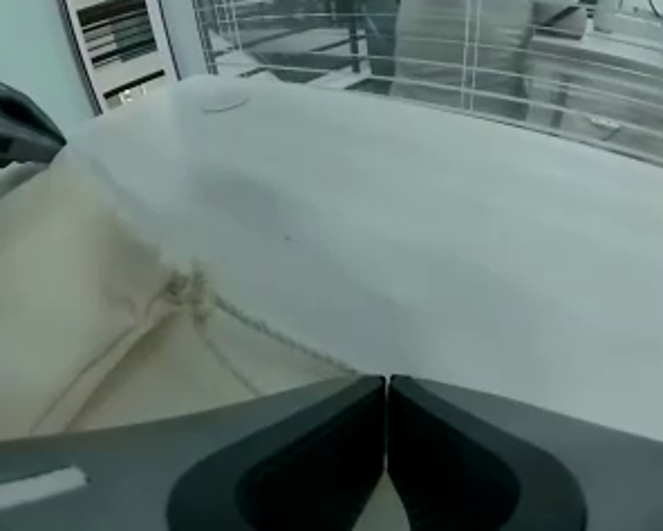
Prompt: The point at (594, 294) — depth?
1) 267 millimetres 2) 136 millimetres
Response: 2

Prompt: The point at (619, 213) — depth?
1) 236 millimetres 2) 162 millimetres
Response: 2

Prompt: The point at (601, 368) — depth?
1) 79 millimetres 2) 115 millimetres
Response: 2

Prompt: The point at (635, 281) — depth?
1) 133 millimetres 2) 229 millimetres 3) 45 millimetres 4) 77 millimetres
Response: 1

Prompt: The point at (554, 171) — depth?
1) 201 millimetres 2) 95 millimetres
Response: 1

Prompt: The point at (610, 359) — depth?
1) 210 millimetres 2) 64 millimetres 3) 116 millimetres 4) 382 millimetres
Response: 3

